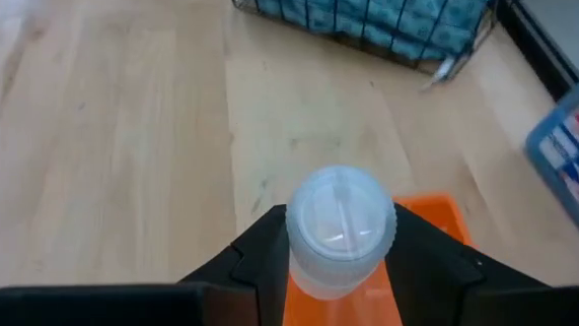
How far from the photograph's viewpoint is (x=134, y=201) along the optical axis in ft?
0.80

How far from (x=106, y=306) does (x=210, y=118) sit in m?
0.26

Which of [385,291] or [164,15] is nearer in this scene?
[385,291]

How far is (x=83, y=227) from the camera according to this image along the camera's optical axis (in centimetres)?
23.3

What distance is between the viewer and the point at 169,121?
0.919 ft

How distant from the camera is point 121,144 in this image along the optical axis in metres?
0.27

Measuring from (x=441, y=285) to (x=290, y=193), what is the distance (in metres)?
0.18

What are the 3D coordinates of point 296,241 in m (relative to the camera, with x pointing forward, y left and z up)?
(0.087, -0.002, -0.021)

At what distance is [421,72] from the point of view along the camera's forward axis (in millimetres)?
309

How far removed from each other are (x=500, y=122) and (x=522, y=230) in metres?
0.10

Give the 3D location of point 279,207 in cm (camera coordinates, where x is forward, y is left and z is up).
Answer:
(10.3, 0.3, -1.4)

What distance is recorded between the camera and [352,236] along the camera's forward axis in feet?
0.27

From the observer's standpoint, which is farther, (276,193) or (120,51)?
(120,51)

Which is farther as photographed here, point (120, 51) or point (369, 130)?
point (120, 51)

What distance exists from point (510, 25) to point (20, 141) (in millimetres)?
473

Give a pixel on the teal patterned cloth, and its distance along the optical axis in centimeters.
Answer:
(382, 0), 27.5 centimeters

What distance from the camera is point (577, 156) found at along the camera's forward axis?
0.715ft

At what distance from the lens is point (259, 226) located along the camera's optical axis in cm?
8.7
